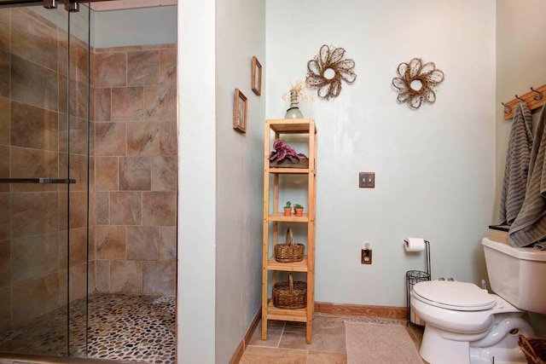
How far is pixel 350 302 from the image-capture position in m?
2.43

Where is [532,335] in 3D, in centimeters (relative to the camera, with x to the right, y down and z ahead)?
(148, 87, 182)

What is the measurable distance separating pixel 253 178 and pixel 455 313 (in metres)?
1.41

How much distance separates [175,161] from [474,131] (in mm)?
2349

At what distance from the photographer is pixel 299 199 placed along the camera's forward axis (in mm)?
2498

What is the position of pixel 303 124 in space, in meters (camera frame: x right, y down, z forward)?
(0.20, -0.38, 2.12)

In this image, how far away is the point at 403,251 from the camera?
2385 millimetres

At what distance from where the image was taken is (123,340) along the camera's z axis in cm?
199

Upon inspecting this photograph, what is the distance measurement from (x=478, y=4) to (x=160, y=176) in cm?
278

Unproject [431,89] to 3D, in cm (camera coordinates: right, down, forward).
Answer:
(116, -68, 234)

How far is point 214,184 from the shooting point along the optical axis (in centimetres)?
145

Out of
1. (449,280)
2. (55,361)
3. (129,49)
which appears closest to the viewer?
(55,361)

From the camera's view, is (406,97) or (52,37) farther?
(406,97)

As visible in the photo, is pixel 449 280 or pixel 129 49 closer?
pixel 449 280

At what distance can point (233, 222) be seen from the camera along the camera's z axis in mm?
1736

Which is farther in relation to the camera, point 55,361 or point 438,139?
point 438,139

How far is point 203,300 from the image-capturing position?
146cm

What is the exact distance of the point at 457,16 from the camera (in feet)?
7.60

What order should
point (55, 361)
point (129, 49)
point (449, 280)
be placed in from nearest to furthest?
point (55, 361) → point (449, 280) → point (129, 49)

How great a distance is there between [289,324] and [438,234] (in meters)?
1.26

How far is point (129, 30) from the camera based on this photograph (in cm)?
278

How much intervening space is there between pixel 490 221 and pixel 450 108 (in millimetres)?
859

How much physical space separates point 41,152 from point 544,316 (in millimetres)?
3094
